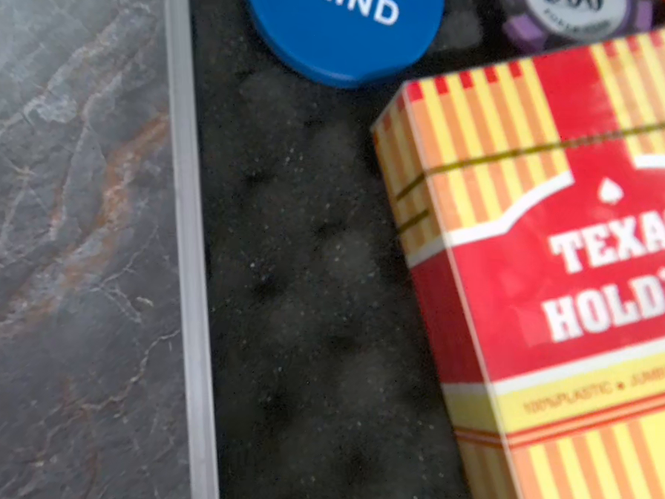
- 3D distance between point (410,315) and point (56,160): 94 millimeters
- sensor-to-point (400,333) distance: 117 millimeters
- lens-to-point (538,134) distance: 111 millimeters
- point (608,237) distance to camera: 109 millimeters
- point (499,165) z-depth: 108 millimeters
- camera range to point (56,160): 118 millimeters
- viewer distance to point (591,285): 106 millimeters
